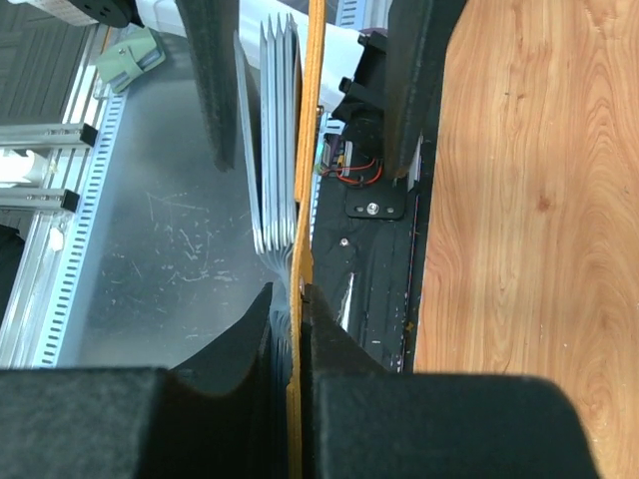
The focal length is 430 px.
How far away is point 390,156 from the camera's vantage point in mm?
138

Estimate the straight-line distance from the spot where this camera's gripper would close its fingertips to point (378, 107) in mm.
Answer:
278

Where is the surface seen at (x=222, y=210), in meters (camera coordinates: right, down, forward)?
(-0.128, -0.039, 0.564)

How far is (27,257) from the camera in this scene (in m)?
0.651

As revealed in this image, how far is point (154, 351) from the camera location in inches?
21.35

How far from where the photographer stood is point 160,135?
63.4 cm

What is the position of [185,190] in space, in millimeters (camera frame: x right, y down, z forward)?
(-186, -68, 592)

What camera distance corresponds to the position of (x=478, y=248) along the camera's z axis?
1.502ft

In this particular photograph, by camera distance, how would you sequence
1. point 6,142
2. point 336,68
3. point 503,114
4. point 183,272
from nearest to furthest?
point 336,68 < point 503,114 < point 183,272 < point 6,142

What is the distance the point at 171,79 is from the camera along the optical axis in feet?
2.158

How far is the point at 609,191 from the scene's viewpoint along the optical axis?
1.427 feet

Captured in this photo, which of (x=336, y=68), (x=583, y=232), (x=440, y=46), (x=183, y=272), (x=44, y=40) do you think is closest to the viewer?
(x=440, y=46)

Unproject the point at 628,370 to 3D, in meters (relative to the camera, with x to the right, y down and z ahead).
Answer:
(0.280, 0.119, 0.391)

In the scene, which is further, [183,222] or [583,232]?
[183,222]

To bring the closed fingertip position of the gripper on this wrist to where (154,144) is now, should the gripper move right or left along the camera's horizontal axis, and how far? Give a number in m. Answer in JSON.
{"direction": "left", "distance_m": 0.238}

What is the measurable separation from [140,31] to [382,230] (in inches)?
19.94

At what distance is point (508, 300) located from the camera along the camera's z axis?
17.17 inches

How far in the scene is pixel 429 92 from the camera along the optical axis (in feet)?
0.388

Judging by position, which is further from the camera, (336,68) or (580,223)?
(580,223)

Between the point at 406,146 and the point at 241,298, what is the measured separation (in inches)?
16.68

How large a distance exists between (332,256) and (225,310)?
0.490 feet

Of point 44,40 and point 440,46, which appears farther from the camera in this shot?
point 44,40

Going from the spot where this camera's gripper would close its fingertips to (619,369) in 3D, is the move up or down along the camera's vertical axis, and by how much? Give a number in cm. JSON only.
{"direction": "down", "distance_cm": 10.0}

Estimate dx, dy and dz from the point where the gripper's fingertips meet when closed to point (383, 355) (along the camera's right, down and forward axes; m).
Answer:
(0.077, 0.105, 0.310)

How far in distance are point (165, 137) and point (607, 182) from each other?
1.850 feet

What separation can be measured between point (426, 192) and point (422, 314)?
0.139 meters

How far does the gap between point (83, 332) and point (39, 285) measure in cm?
11.8
